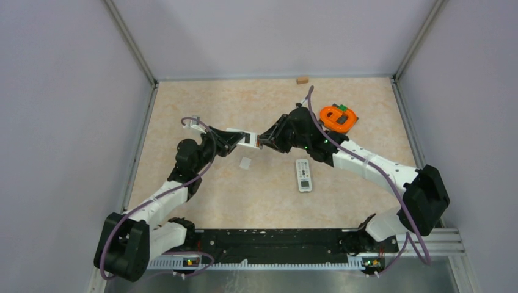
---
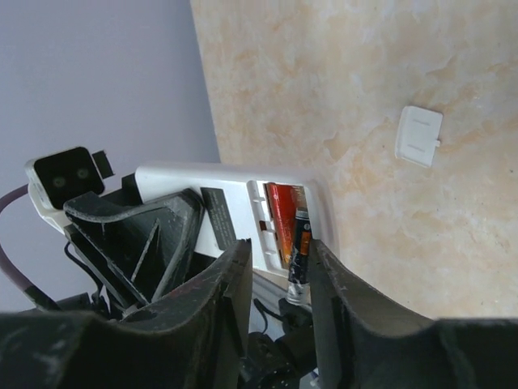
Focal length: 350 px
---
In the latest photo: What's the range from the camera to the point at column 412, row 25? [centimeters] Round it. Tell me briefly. I'd estimate 28cm.
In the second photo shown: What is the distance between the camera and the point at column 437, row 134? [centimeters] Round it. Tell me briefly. Roughly 28cm.
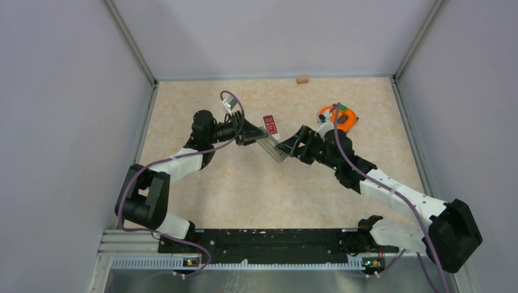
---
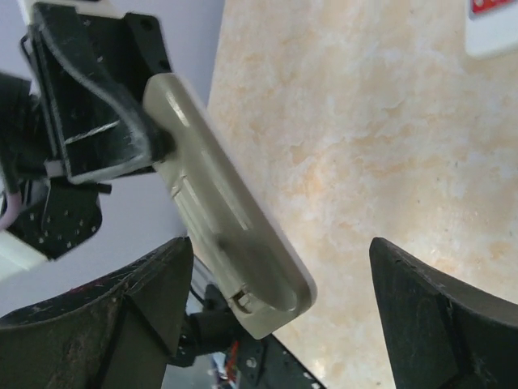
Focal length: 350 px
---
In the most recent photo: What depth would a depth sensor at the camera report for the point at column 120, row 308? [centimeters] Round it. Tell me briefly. 9cm or so.
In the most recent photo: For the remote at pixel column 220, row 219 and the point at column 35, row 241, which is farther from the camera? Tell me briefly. The point at column 35, row 241 is further away.
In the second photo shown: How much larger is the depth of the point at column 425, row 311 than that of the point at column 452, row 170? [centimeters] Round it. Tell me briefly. It's 6cm farther away.
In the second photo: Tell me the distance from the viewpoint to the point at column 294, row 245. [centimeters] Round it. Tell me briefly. That's 15cm.
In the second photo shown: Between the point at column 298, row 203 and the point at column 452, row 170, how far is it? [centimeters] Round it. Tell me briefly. Roughly 20cm in a straight line.
